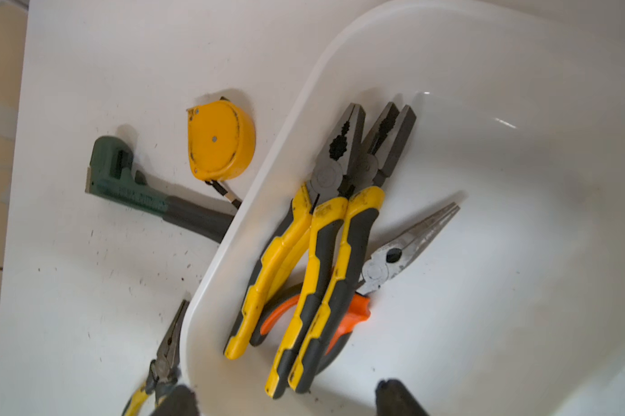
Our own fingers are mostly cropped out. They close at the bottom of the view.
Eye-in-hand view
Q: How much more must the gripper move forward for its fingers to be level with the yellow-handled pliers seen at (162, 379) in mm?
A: 124 mm.
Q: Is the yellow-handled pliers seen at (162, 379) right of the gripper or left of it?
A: Left.
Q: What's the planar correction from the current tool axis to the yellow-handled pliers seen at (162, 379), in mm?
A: Left 106 mm / down 145 mm.
